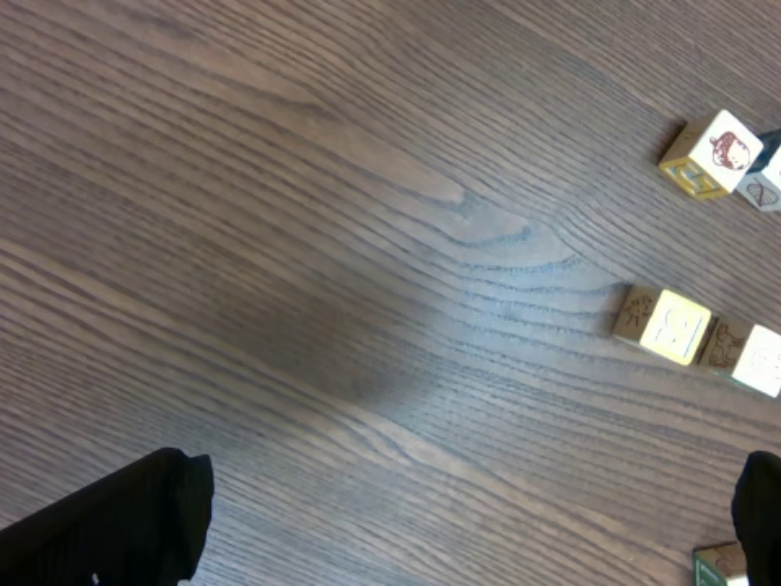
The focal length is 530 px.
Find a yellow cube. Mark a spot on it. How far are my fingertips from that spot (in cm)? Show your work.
Where the fingertips would meet: at (447, 481), depth: about 9.5 cm
Yellow cube: at (663, 323), depth: about 26.1 cm
Ahead = object depth - fingertip depth = 26.1 - 9.5 = 16.6 cm
Right of the fingertips: about 10.5 cm
Down from the fingertips: about -2.0 cm
Distance = sqrt(ahead^2 + right^2 + down^2) = sqrt(16.6^2 + 10.5^2 + (-2.0)^2) = 19.7 cm
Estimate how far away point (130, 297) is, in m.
0.246
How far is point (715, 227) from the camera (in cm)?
29.7
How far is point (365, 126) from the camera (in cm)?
25.9
